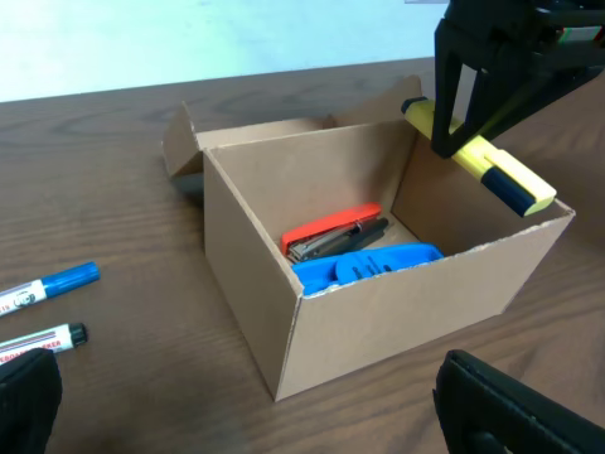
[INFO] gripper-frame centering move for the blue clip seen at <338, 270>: 2.6 in to the right, then 3.2 in down
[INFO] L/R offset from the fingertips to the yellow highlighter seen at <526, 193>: 6.4 in to the right
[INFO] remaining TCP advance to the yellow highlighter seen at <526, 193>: 5.8 in
